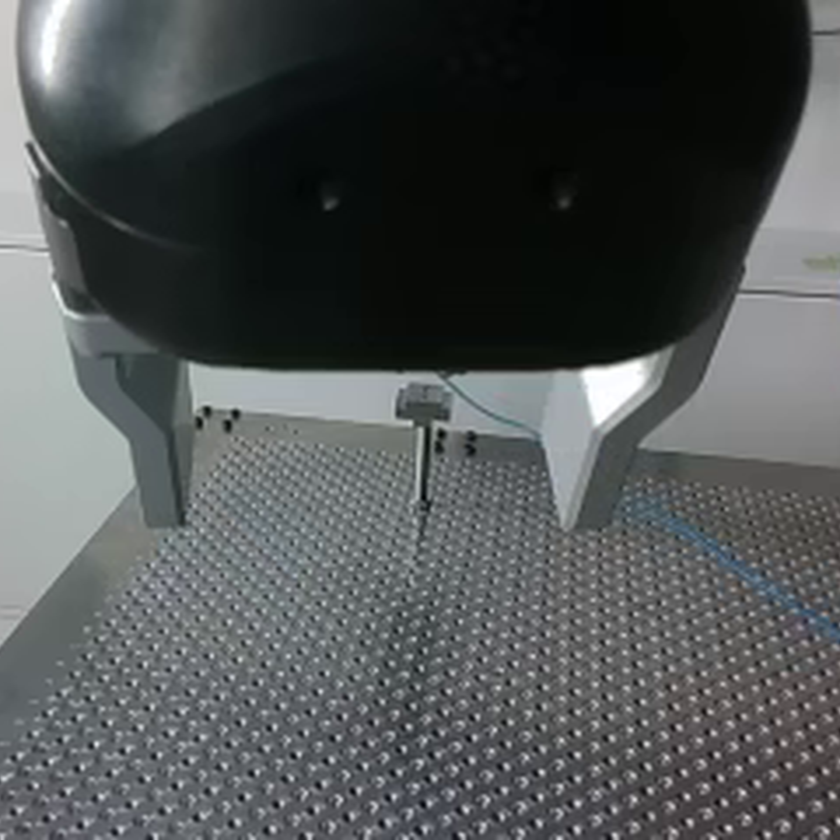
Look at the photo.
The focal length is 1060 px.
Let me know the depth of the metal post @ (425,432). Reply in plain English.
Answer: Looking through the camera, the metal post @ (425,432) is about 87.5cm away.
